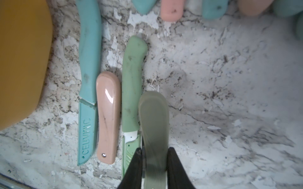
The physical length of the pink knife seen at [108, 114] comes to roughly 10 cm.
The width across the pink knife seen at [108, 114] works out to 2 cm.
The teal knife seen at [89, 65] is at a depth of 10 cm.
